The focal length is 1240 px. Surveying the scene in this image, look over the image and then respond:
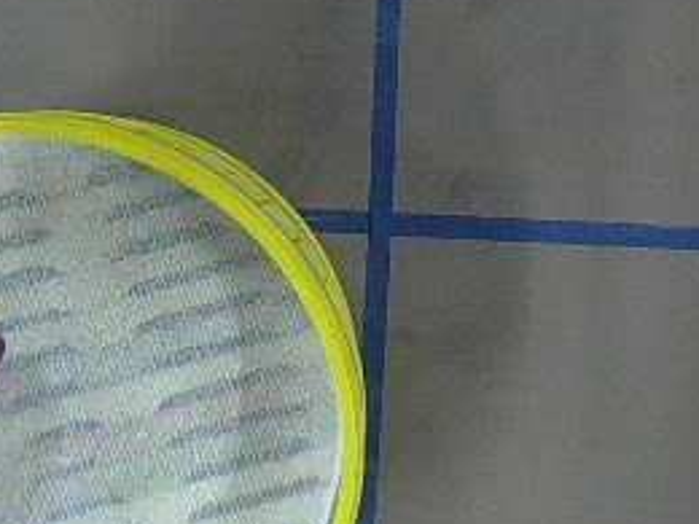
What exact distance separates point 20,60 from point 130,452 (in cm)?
17.9

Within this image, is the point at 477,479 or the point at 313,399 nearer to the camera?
the point at 313,399

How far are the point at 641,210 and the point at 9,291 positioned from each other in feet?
0.84

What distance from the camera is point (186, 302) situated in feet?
1.46

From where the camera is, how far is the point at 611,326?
526mm

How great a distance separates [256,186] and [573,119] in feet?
0.46

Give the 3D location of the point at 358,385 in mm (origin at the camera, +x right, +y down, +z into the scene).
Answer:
(3, 43, 433)

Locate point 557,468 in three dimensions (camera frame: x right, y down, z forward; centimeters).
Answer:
(8.9, 8.9, 53.2)

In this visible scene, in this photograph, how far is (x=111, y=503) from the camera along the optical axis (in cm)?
45.3

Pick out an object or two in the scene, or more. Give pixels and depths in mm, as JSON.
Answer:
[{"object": "steamer", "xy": [334, 353], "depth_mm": 415}]

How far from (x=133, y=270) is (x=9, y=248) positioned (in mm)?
44

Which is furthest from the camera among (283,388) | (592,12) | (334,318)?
(592,12)

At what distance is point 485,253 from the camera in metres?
0.53

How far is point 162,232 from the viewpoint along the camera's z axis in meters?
0.44

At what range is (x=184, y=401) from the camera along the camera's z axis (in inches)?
17.61

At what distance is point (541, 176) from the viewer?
522mm

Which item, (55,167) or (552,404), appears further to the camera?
(552,404)

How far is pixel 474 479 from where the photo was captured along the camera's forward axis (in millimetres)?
534
